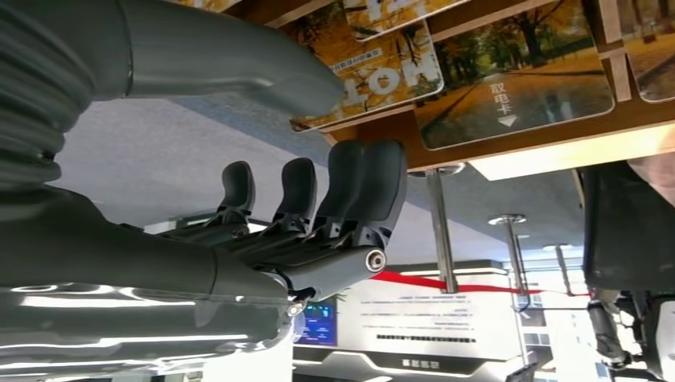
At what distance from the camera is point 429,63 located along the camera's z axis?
95 millimetres

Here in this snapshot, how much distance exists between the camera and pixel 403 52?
9.8 cm

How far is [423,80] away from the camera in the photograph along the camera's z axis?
9.6 cm
